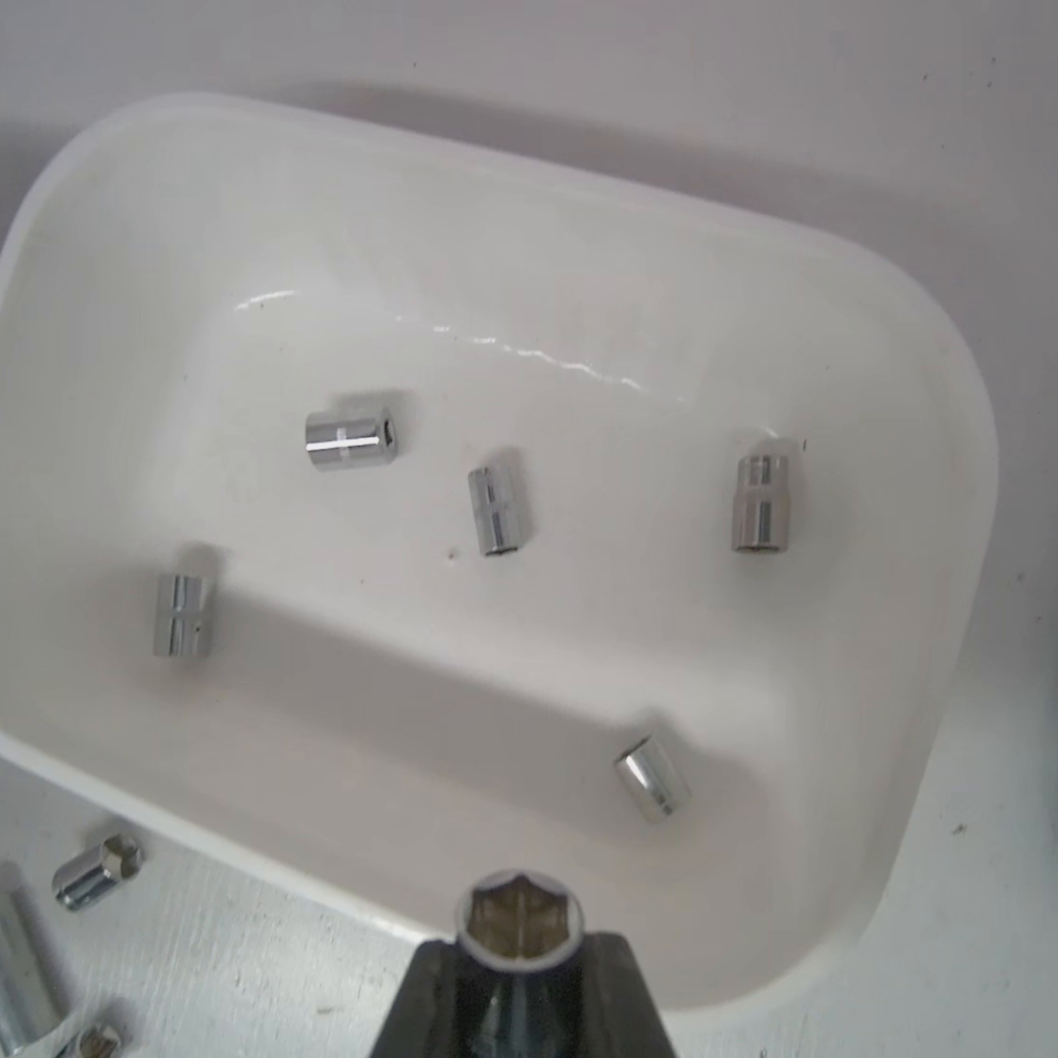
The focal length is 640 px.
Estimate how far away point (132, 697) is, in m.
0.201
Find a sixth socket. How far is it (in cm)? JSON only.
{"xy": [520, 914], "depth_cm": 8.4}
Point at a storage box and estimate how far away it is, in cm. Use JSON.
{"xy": [34, 444], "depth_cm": 18.8}
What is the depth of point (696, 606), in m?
0.196
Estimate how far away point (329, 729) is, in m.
0.210
